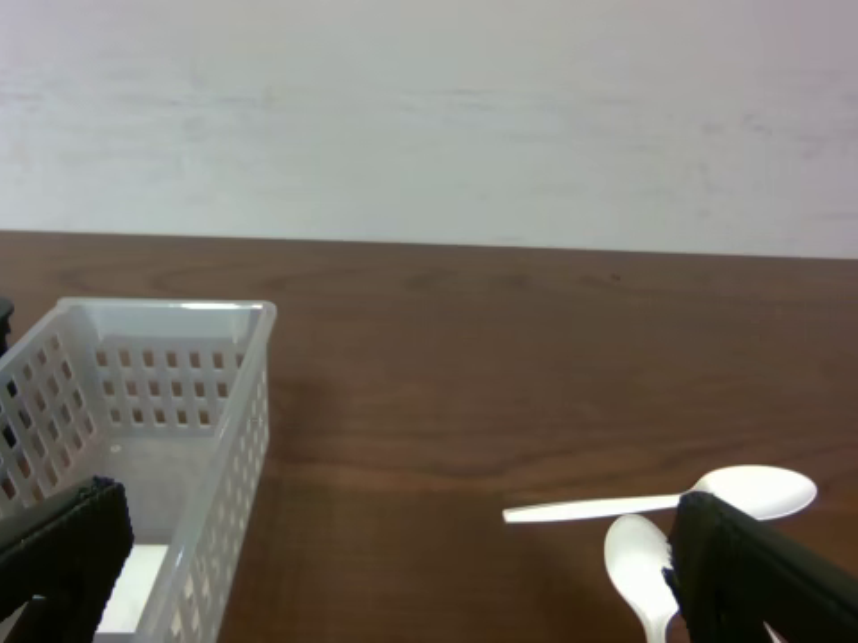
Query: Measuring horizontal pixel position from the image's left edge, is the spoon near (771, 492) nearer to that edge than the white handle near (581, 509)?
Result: No
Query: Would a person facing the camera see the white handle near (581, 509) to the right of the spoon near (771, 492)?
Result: Yes
